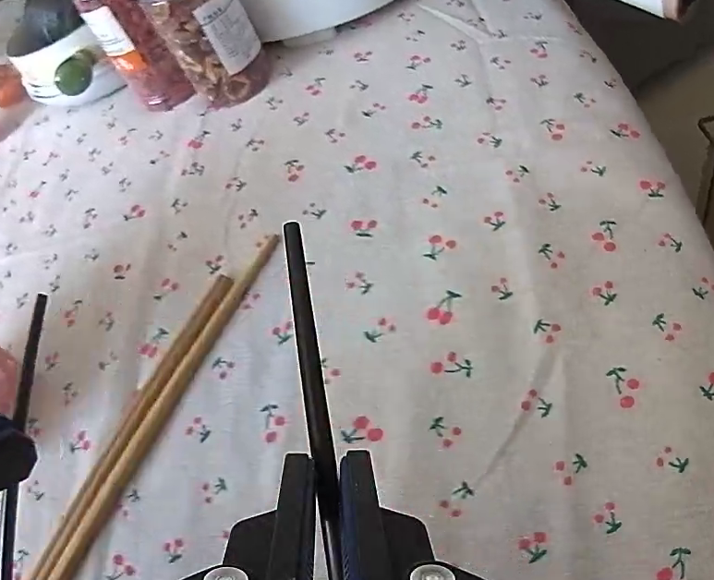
[INFO] Distance (the spot at pixel (339, 298), the spot at pixel (409, 492)) (centimetres): 10
[INFO] estimated depth of the spot at pixel (409, 492) (centimetres): 21
[INFO] range the spot at pixel (422, 392) to the spot at pixel (333, 211) (centimetres): 12
[INFO] far object the spot at pixel (350, 368) vs the spot at pixel (622, 414): spot at pixel (350, 368)
[INFO] range the spot at pixel (622, 414) to the spot at pixel (29, 175) (centimetres): 46
[INFO] further back: the spot at pixel (339, 298) or the spot at pixel (29, 175): spot at pixel (29, 175)
[INFO] the spot at pixel (422, 392) depth estimate (centimetres): 23
[INFO] the spot at pixel (333, 211) camera distance (centimetres): 30
